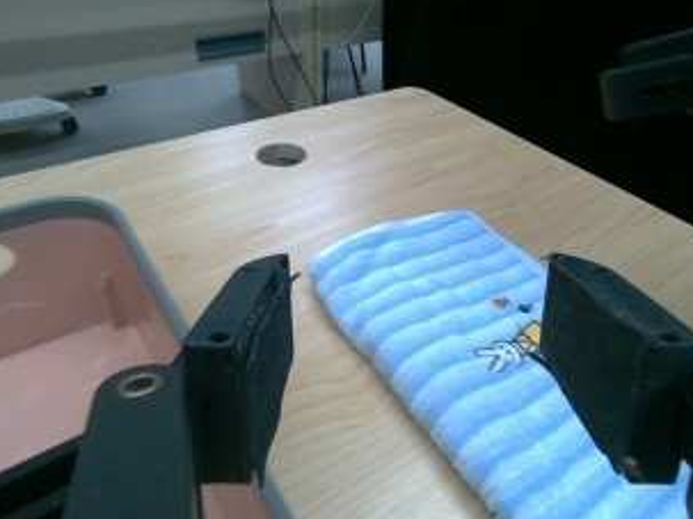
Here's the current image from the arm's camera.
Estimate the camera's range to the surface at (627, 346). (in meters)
0.071
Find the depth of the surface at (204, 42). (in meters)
1.374
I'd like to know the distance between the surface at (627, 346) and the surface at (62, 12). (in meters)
1.423
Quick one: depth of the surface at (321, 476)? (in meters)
0.243
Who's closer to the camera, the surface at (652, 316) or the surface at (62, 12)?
surface at (652, 316)
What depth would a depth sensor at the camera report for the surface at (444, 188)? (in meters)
0.455
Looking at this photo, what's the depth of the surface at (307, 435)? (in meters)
0.260
